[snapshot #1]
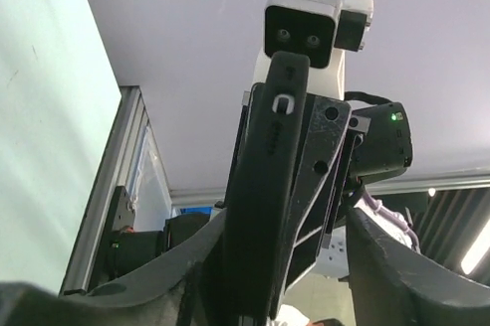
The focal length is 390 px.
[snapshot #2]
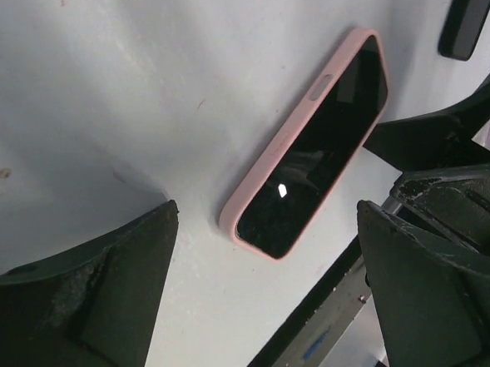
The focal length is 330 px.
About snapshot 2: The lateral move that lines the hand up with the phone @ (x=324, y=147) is 3.7 cm right.
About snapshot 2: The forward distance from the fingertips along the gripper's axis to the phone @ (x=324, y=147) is 6.0 cm.
